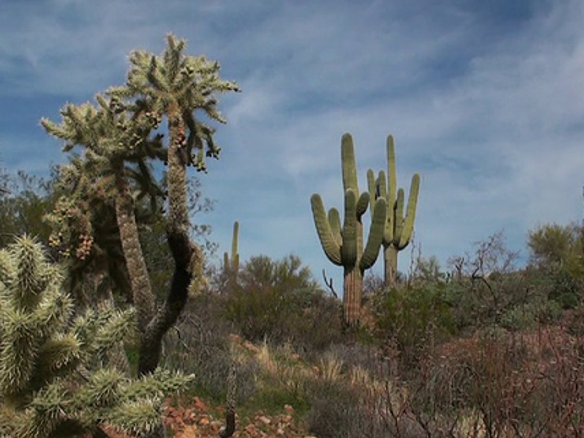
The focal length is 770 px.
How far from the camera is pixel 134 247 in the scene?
749 centimetres

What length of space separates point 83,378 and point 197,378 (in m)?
3.68

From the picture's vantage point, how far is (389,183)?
75.3 feet

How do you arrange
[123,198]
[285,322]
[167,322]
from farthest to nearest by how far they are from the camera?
[285,322]
[123,198]
[167,322]

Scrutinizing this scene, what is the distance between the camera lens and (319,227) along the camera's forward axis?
18893 millimetres

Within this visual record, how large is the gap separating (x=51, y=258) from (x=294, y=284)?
10.1 metres

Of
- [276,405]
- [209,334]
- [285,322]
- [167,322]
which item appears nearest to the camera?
[167,322]

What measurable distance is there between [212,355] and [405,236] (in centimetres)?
1340

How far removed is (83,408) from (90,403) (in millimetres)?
62

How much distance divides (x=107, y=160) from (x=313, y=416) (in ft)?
12.0

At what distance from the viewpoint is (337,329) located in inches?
629

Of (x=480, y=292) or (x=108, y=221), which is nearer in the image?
(x=108, y=221)

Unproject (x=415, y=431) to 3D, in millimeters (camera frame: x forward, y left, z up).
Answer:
(7520, -1211, -2088)

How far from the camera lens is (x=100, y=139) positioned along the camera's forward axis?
316 inches

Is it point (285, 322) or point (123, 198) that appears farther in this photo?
point (285, 322)

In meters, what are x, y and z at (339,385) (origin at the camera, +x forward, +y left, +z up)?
(10.01, -0.61, -2.16)

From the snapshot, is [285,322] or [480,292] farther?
[285,322]

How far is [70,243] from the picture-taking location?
8.58 metres

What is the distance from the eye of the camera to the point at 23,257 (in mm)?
5412

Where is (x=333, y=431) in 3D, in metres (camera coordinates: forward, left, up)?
(8.45, -0.46, -2.33)

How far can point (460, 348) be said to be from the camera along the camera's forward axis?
9813 mm

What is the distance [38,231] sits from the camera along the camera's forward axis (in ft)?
47.8

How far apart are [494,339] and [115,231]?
4.27 m
